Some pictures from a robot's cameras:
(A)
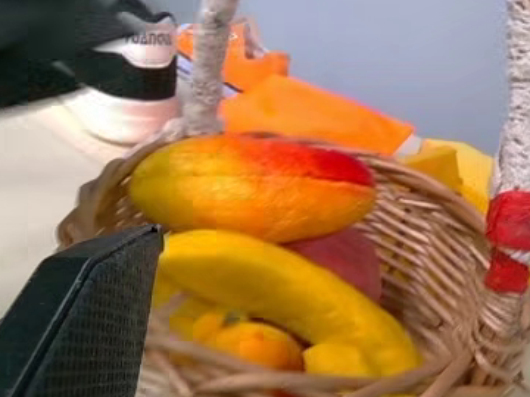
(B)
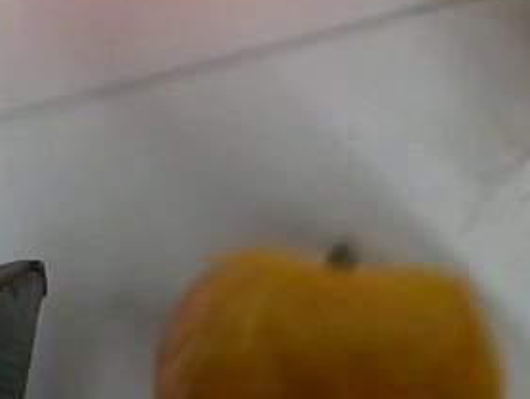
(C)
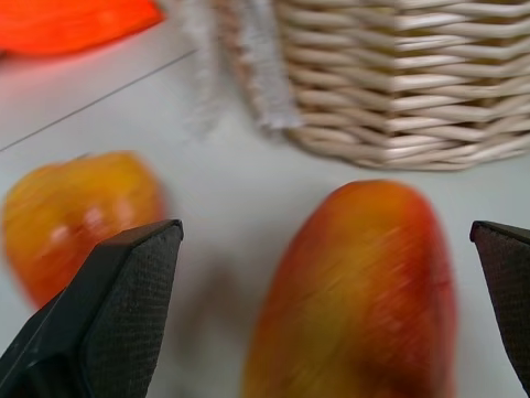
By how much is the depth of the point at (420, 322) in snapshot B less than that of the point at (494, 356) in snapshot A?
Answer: 82mm.
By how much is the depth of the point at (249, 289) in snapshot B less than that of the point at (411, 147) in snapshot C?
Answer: 72mm.
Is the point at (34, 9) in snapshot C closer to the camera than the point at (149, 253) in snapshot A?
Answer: Nope.
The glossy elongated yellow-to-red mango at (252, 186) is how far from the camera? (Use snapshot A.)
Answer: 256mm.
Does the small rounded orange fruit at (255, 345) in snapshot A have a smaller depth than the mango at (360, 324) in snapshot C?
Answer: Nope.
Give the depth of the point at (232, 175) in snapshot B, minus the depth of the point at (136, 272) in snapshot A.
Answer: 84mm.
